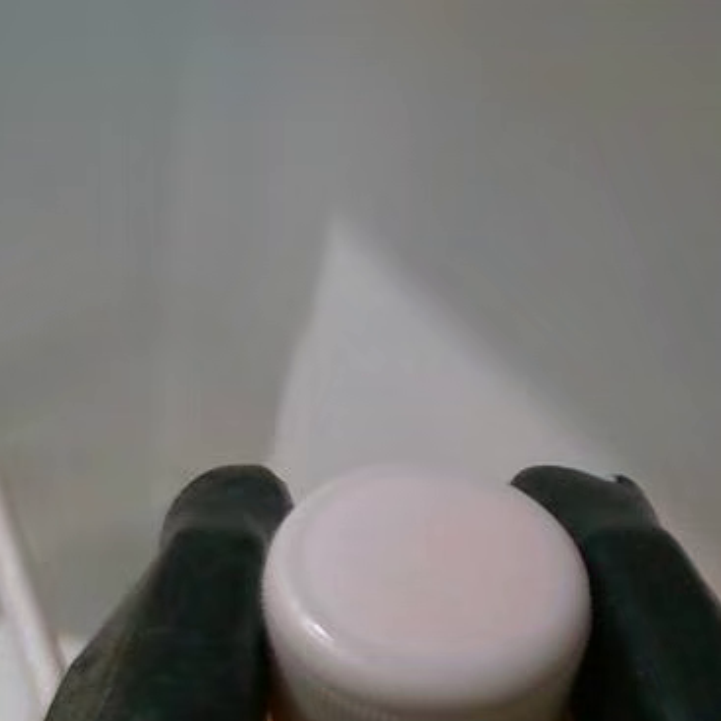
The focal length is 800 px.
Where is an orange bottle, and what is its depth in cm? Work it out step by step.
Location: (427, 606)
Edges: (274, 703), (564, 703)
Size in pixels = 564 − 274 = 290 px
Actual size ≈ 2.4 cm
Depth = focal length × actual size ÷ size in pixels = 800 × 2.4 ÷ 290 = 6.6 cm
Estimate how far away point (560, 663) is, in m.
0.062
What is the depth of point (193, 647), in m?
0.061
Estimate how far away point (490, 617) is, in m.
0.062
